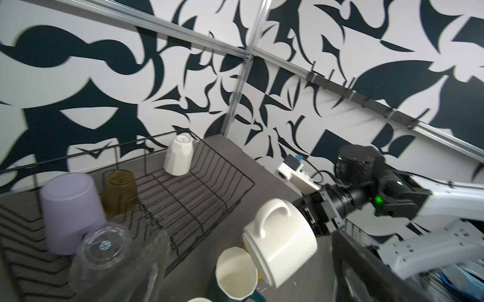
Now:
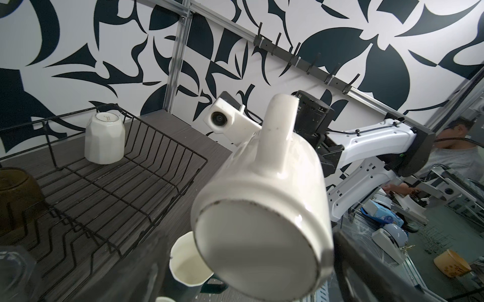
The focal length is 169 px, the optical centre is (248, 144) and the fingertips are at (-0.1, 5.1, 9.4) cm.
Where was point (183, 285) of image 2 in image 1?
[225, 295]
